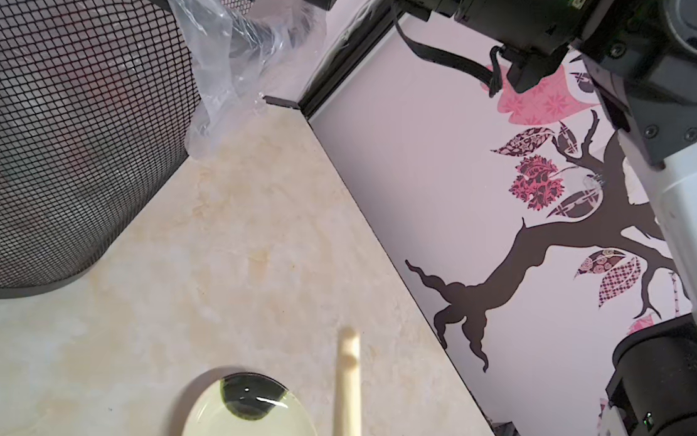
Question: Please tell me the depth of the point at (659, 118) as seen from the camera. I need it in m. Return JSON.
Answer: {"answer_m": 0.205}

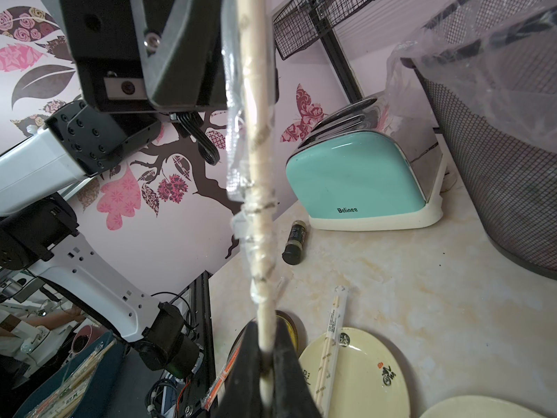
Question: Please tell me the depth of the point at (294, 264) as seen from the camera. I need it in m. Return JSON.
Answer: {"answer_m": 0.544}

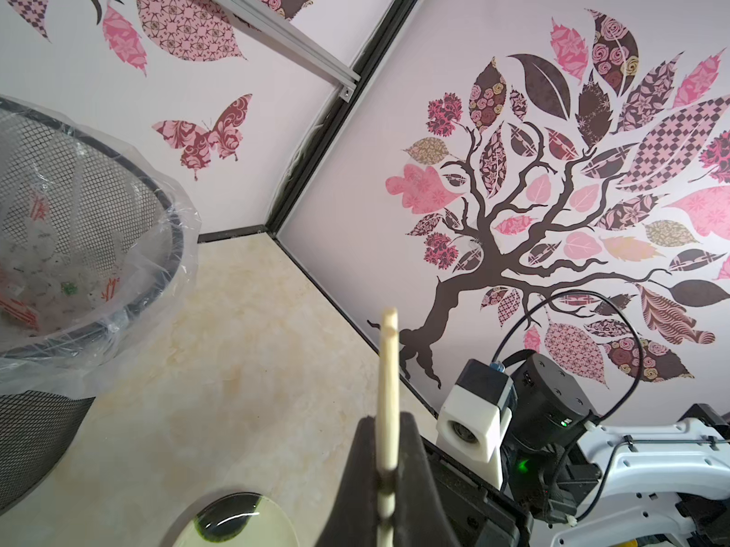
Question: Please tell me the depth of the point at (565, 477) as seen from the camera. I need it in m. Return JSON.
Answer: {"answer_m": 0.286}

